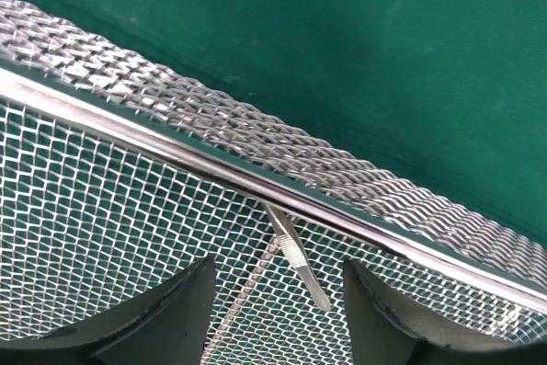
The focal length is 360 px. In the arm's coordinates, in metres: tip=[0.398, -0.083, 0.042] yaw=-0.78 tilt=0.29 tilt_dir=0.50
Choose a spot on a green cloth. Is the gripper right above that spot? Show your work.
Green cloth: pixel (461, 94)
Going straight down, the gripper lands at: (279, 245)
Error right in the picture ≈ 0.070 m
Error up in the picture ≈ 0.061 m
Picture right, in the arm's axes = (cos(yaw), sin(yaw)) = (cos(-0.78), sin(-0.78)) = (0.711, -0.703)
Picture up, in the arm's axes = (-sin(yaw), cos(yaw)) = (0.703, 0.711)
Move = error right × picture right + error up × picture up = 0.070 × (0.711, -0.703) + 0.061 × (0.703, 0.711) = (0.093, -0.006) m
New position = tip + move = (0.398, -0.083) + (0.093, -0.006) = (0.491, -0.089) m
Length of the move = √(0.093² + (-0.006)²) = 0.093 m
Lined up (within 0.02 m)? 0.093 ≥ 0.02, so no
